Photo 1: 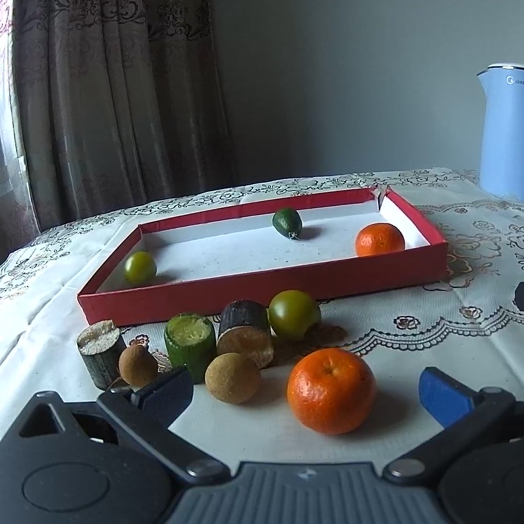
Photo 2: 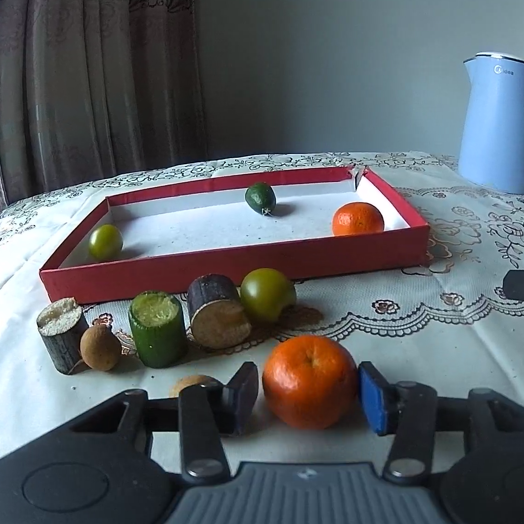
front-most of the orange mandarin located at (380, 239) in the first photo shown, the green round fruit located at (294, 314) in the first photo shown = the green round fruit
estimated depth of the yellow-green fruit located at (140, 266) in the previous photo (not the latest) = 30 centimeters
